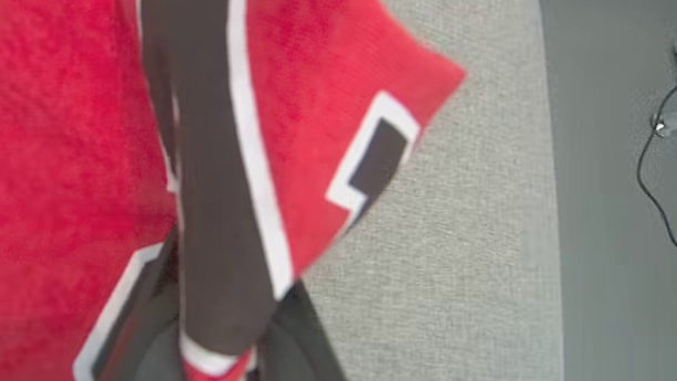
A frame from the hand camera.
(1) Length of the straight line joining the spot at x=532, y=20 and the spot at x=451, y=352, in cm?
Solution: Approximately 19.8 centimetres.
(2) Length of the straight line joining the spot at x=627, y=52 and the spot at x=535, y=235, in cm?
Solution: Approximately 102.5 centimetres.
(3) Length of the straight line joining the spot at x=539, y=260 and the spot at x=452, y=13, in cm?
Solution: Approximately 13.0 centimetres.
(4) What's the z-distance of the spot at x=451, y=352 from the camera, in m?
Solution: Looks like 0.250 metres.
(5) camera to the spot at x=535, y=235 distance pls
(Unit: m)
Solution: It's roughly 0.293 metres from the lens.
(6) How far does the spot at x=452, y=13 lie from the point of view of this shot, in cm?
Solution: Its depth is about 30.0 centimetres.
